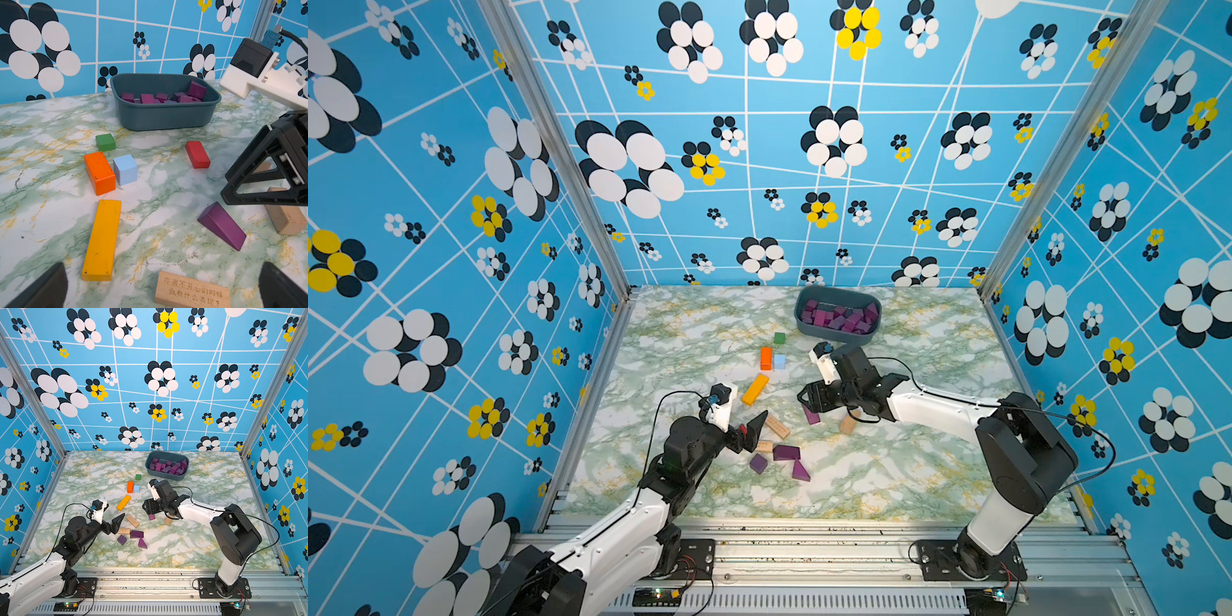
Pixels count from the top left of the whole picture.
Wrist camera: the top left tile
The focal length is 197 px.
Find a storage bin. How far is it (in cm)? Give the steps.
Location: (163, 116)
Edge pixels: (115, 102), (220, 102)
Apparent size = 220 − 115 = 105 px
Physical size ≈ 22.2 cm
Depth = focal length × physical size / apparent size = 197 × 22.2 / 105 = 41.7 cm
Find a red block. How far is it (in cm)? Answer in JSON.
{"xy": [198, 154], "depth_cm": 37.0}
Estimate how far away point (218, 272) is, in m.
0.231
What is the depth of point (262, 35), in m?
0.753
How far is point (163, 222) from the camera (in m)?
0.273
